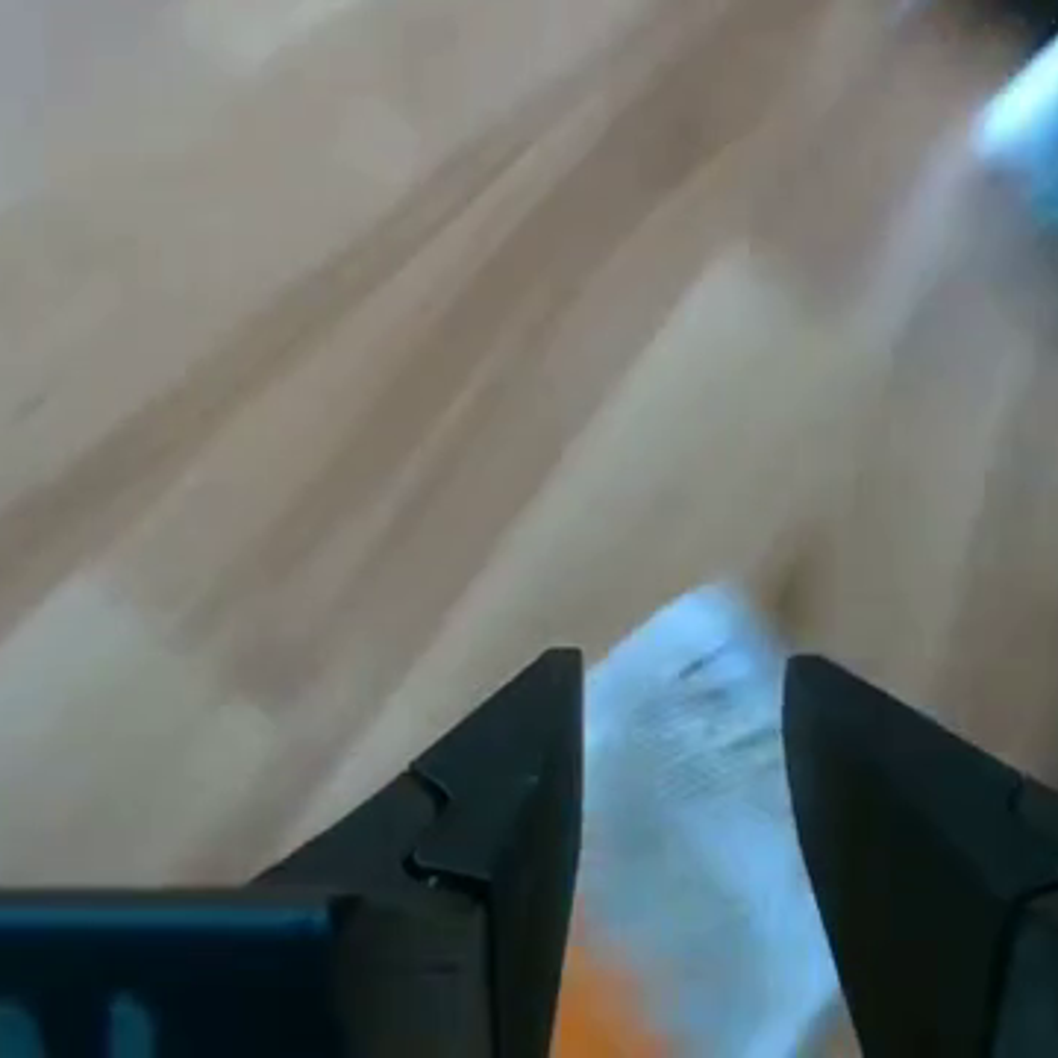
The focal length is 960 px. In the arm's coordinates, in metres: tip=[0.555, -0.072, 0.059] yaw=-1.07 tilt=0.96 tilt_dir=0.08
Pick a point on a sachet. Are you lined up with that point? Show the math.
Sachet: at (680, 771)
Going straight down, the gripper lands at: (546, 778)
Offset right in the picture ≈ 0.023 m
Offset up in the picture ≈ 0.005 m
Picture right, in the arm's axes = (cos(yaw), sin(yaw)) = (cos(-1.07), sin(-1.07)) = (0.480, -0.877)
Picture up, in the arm's axes = (-sin(yaw), cos(yaw)) = (0.877, 0.480)
Move = offset right × picture right + offset up × picture up = 0.023 × (0.480, -0.877) + 0.005 × (0.877, 0.480) = (0.015, -0.018) m
Goal = tip + move = (0.555, -0.072) + (0.015, -0.018) = (0.570, -0.090) m
Length of the move = √(0.015² + (-0.018)²) = 0.023 m
Lined up (within 0.02 m)? 0.023 ≥ 0.02, so no
